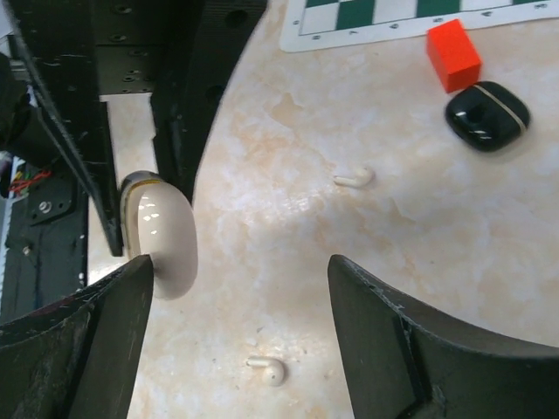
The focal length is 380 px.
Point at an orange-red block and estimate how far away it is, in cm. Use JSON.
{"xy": [452, 52], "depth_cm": 29.2}
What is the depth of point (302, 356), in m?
0.281
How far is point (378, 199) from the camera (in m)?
0.300
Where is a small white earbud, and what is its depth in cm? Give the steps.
Location: (272, 366)
Edge pixels: (257, 356), (282, 382)
Span in the image = √((282 - 257)² + (382 - 356)²) = 36 px
True span ≈ 2.6 cm
Distance from the camera = focal length · true span / span in the image = 380 · 2.6 / 36 = 27.4 cm
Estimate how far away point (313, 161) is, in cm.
33.5
